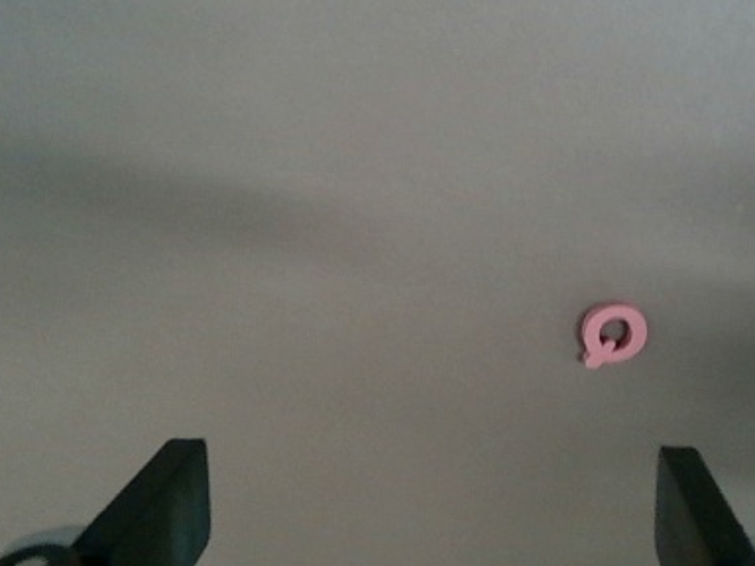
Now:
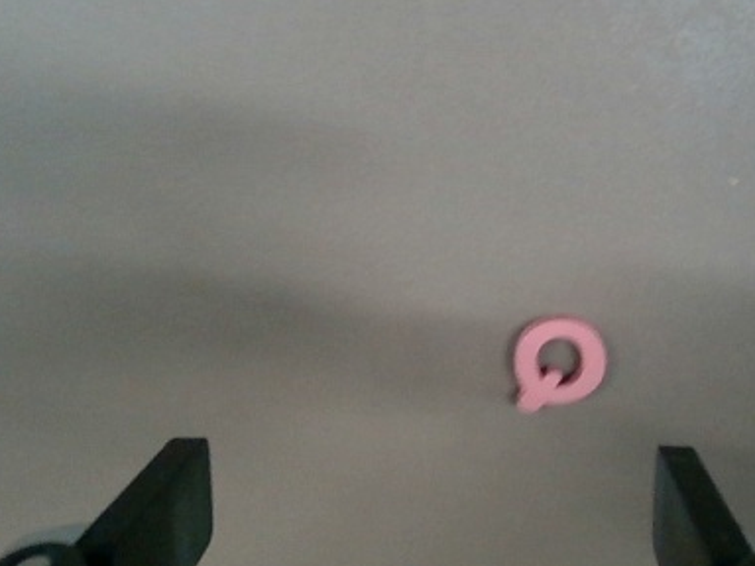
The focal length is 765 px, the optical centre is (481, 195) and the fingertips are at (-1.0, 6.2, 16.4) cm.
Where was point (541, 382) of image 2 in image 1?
[602, 347]
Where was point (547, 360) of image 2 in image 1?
[606, 332]
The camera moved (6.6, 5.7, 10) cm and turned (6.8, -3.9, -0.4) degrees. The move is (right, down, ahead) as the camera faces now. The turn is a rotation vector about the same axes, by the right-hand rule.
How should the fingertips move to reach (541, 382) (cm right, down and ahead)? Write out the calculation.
Same point in image 1: (602, 347)
Lens distortion: small
With the camera's turn undone = (602, 347) rotated by (-6.8, 3.9, 0.4) degrees = (659, 448)
Shift in x = 659 - 541 = 118 px
Pixels from centre = 659 - 481 = 178 px
Depth = (focal length * move right - pixels from centre * move ahead) / shift = (765 * 6.6 - 178 * 10) / 118 = (5049 - 1780) / 118 = 3269 / 118 = 27.7 cm
Right of the camera = (x - centre x) * depth / focal length = (541 - 481) * 27.7 / 765 = 2.2 cm
Down from the camera = (y - centre y) * depth / focal length = (382 - 195) * 27.7 / 765 = 6.8 cm
Offset = (right, down, depth) - fingertips = (2.2, 6.8, 27.7) - (-1.0, 6.2, 16.4) = (3.2, 0.6, 11.3) cm
Would the fingertips close on that exact spot? no
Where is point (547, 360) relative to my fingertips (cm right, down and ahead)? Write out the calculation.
Same point in image 1: (606, 332)
Lens distortion: small
With the camera's turn undone = (606, 332) rotated by (-6.8, 3.9, 0.4) degrees = (663, 432)
Shift in x = 663 - 547 = 116 px
Pixels from centre = 663 - 481 = 182 px
Depth = (focal length * move right - pixels from centre * move ahead) / shift = (765 * 6.6 - 182 * 10) / 116 = (5049 - 1820) / 116 = 3229 / 116 = 27.8 cm
Right of the camera = (x - centre x) * depth / focal length = (547 - 481) * 27.8 / 765 = 2.4 cm
Down from the camera = (y - centre y) * depth / focal length = (360 - 195) * 27.8 / 765 = 6.0 cm
Offset = (right, down, depth) - fingertips = (2.4, 6.0, 27.8) - (-1.0, 6.2, 16.4) = (3.4, -0.2, 11.4) cm
Would the fingertips close on that exact spot? no
